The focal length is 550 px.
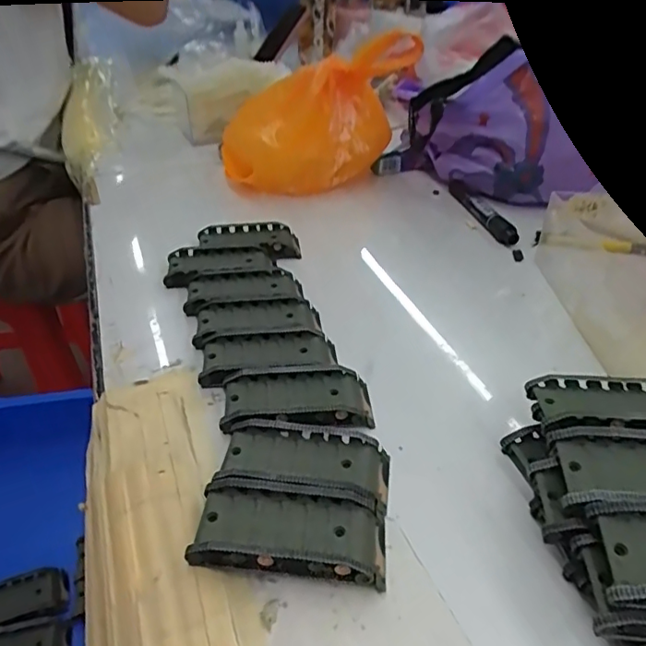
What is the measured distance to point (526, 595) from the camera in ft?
0.912

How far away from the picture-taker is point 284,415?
1.128 ft

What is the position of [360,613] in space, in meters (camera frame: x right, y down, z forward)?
(0.018, 0.139, 0.264)

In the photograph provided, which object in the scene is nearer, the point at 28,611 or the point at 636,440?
the point at 636,440

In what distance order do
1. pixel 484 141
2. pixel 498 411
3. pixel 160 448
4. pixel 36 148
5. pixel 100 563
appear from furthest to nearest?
1. pixel 36 148
2. pixel 484 141
3. pixel 498 411
4. pixel 160 448
5. pixel 100 563

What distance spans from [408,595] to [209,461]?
0.434 feet

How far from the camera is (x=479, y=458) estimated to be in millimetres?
354

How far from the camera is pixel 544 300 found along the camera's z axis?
19.31 inches

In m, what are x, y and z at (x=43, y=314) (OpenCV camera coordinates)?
(-0.636, -0.020, 1.257)

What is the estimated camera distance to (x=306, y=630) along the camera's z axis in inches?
10.11

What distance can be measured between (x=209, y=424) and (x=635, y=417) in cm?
25.3

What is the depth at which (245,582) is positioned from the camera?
0.273 meters

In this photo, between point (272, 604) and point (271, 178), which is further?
point (271, 178)

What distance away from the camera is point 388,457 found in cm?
34.0

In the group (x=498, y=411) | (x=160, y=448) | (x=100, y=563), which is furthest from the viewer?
(x=498, y=411)

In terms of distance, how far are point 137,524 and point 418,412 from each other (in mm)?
192

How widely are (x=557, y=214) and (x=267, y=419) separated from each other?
0.348m

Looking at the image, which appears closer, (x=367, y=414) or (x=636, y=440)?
(x=636, y=440)

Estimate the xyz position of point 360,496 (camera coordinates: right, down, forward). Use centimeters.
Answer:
(2.0, 9.4, 29.7)

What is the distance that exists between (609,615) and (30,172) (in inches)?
35.93

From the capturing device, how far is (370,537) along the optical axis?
0.286 meters

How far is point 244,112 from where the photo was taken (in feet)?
2.070

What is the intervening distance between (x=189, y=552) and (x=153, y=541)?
2.8cm
